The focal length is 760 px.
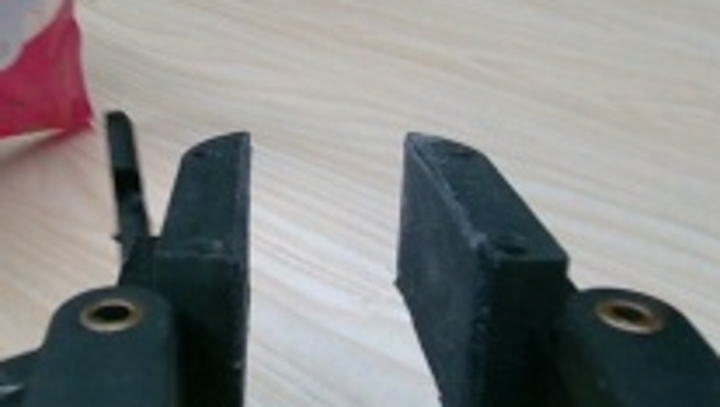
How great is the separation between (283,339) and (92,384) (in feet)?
0.809

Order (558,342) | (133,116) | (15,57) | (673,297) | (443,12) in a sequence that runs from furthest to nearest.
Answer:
(443,12)
(133,116)
(15,57)
(673,297)
(558,342)

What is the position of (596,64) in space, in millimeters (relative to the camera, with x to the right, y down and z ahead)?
(119, -72, 398)

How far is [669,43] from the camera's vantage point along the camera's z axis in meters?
0.403

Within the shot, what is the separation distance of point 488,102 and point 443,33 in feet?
0.217

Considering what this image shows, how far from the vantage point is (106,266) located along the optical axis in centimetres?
33.8

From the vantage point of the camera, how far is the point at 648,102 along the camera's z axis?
0.375 metres

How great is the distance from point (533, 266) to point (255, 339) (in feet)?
0.785

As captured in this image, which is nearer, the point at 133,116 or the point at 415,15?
the point at 133,116

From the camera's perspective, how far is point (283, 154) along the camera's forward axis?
377 millimetres

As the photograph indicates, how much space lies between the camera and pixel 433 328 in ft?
0.307

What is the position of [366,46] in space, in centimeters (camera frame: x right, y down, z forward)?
(0.3, -9.0, 43.2)

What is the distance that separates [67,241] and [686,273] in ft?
0.874

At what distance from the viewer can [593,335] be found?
7.2 cm

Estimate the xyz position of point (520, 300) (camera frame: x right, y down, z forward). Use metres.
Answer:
(0.015, 0.009, 0.078)

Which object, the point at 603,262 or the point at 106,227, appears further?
the point at 106,227

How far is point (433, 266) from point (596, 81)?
32.3 cm

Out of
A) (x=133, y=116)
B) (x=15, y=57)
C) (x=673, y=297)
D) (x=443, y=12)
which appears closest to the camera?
(x=673, y=297)

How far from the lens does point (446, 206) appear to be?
88mm

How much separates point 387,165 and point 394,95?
5.3 centimetres

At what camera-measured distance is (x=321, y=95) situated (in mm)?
406

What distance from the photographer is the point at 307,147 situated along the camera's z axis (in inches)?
14.91

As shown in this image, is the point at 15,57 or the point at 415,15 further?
the point at 415,15
